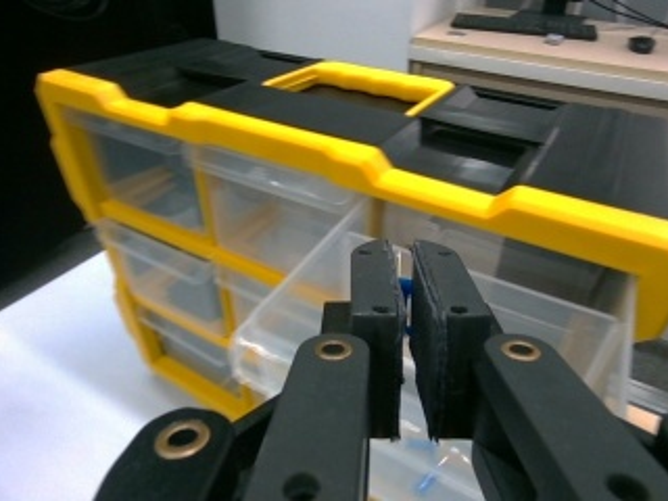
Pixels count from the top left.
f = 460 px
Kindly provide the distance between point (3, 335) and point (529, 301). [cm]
approx. 60.9 centimeters

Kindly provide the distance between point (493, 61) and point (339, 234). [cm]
approx. 118.1 centimeters

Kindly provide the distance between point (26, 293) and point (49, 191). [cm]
approx. 33.9 centimeters

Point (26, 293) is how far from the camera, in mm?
approx. 1508 millimeters

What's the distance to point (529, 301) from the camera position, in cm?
approx. 17.1 centimeters

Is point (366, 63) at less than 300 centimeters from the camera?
yes

